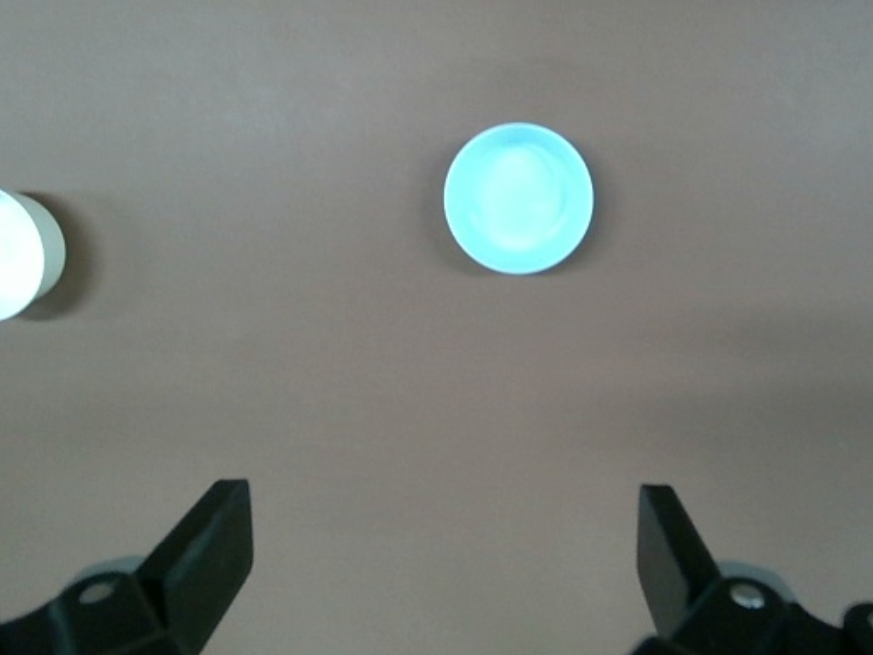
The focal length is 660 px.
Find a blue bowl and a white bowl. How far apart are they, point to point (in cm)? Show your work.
Blue bowl: at (518, 184), depth ~ 56.7 cm
White bowl: at (4, 240), depth ~ 56.9 cm
Gap across the image ~ 45.1 cm
Depth gap = 56.9 - 56.7 = 0.2 cm
Total distance = sqrt(gap across the image**2 + depth gap**2) = sqrt(45.1**2 + 0.2**2) = 45.1 cm
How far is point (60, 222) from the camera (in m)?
0.592
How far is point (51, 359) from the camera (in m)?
0.610
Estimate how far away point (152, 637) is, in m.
0.093
